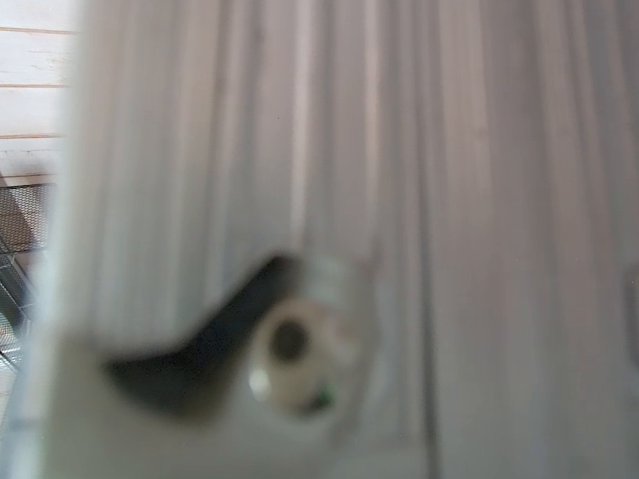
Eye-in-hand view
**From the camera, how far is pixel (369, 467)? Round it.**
Roughly 0.05 m.

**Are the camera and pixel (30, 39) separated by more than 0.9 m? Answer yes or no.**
No

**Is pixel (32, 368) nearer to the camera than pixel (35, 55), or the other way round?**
Pixel (32, 368) is closer to the camera.

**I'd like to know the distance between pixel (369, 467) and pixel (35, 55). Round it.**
Estimated: 0.60 m.

